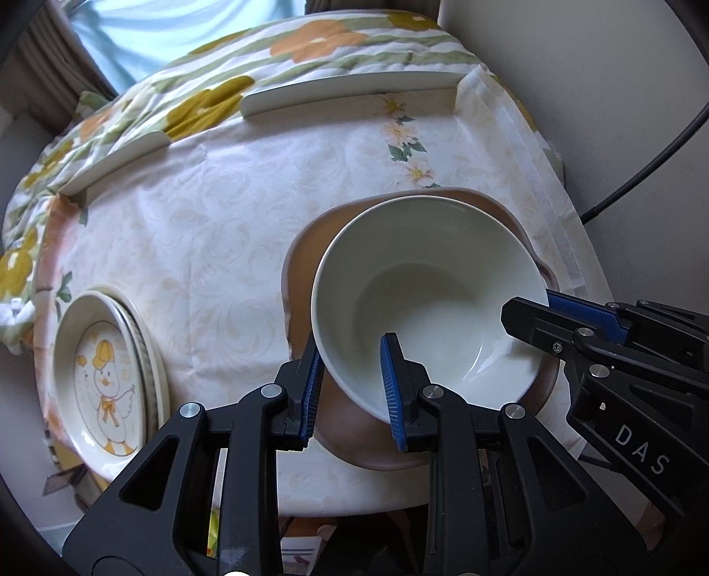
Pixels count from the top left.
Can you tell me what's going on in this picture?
Black gripper jaws with blue pads are at the rim of a white bowl resting on a brown dish, on a table covered with a pale flowered cloth.
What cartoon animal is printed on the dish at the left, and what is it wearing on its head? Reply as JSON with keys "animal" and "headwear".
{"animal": "duck", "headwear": "cap"}
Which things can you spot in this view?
A white bowl, a brown dish, stacked dishes, a flowered tablecloth, patterned bedding, curtains, a black cable and black grippers.
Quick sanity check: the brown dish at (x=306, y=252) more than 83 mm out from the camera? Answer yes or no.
Yes.
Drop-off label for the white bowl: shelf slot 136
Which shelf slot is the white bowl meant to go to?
Shelf slot 136
